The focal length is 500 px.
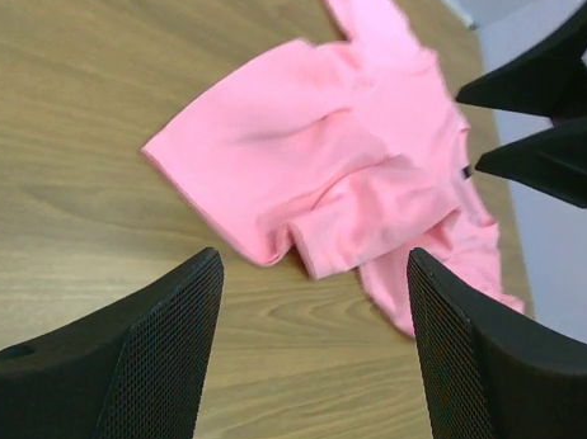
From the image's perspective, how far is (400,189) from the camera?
0.459m

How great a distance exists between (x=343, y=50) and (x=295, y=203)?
0.208m

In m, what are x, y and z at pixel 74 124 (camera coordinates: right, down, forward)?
(-0.125, -0.054, 0.291)

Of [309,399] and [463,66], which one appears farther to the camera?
[463,66]

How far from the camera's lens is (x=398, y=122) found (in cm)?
58.4

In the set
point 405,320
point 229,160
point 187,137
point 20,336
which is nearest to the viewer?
point 20,336

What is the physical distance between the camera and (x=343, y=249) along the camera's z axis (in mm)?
423

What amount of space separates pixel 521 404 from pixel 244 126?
0.346 m

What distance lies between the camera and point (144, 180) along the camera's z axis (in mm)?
316

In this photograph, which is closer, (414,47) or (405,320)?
(405,320)

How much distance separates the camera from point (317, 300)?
0.407 m

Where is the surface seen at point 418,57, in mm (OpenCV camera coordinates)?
(175, -227, 675)

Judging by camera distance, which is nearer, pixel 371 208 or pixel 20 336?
pixel 20 336

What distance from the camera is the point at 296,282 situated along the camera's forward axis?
15.51 inches

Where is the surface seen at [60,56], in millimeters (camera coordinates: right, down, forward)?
(-135, -95, 294)

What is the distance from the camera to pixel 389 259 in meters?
0.470

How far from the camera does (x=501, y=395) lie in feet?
0.229

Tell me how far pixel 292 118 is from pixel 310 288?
0.483 ft

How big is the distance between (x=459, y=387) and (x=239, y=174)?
0.296m

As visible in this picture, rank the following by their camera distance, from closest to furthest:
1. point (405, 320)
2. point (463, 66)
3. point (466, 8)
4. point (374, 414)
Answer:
point (374, 414) < point (405, 320) < point (463, 66) < point (466, 8)

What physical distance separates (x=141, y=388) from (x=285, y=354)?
0.282 meters

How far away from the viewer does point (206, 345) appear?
5.46 inches

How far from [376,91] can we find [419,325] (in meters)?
0.463
